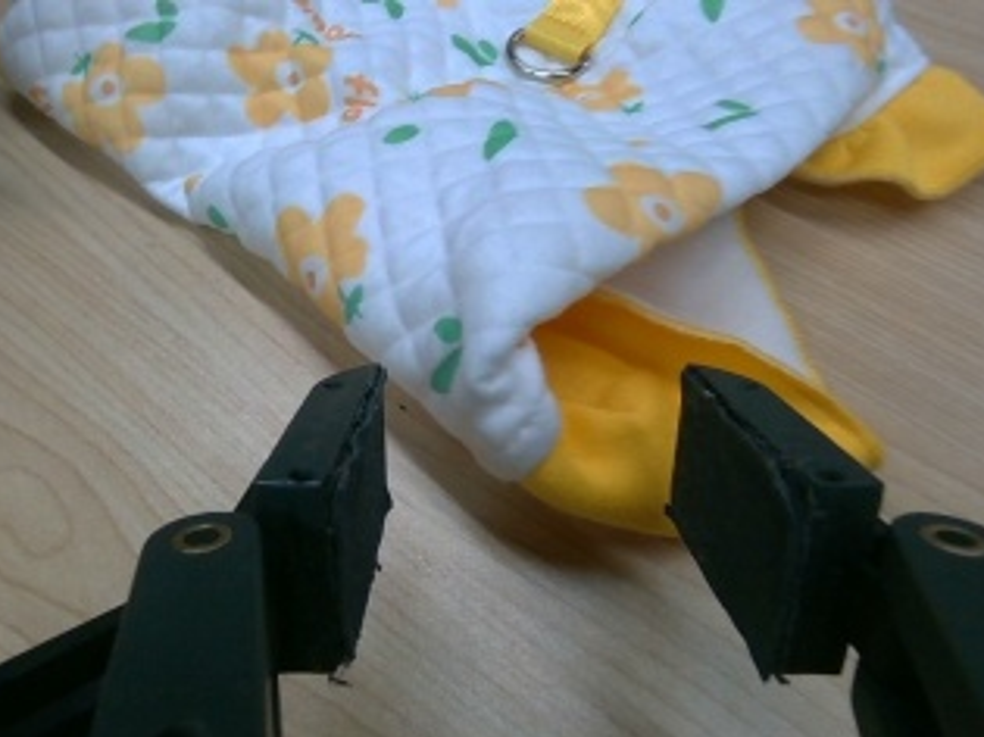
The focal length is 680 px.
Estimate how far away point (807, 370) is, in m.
0.14
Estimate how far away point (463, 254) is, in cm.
12.7
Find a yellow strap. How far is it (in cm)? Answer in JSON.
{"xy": [573, 39], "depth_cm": 18.9}
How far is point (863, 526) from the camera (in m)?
0.07
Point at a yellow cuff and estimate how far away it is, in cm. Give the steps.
Pixel: (941, 132)
Edges: (878, 109), (940, 195)
Apparent size = √((940 − 878)² + (195 − 109)²) = 106 px
Actual size ≈ 2.8 cm
Depth = focal length × actual size / apparent size = 680 × 2.8 / 106 = 18.0 cm
